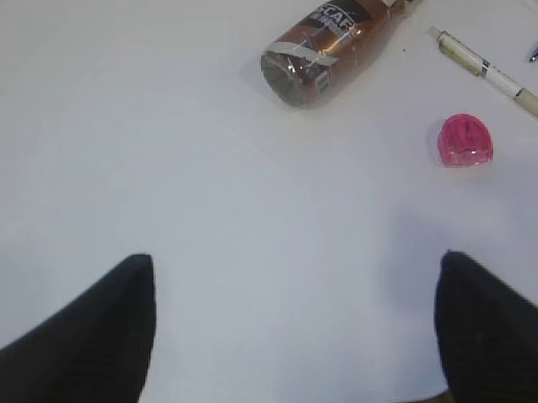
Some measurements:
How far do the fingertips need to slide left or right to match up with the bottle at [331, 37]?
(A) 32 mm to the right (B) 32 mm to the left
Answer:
(A) 32 mm to the right
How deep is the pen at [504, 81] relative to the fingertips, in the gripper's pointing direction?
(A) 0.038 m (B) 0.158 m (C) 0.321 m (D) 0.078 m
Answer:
(C) 0.321 m
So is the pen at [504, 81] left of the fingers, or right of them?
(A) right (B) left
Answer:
(A) right
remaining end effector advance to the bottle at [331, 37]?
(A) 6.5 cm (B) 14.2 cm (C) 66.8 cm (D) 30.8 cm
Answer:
(D) 30.8 cm
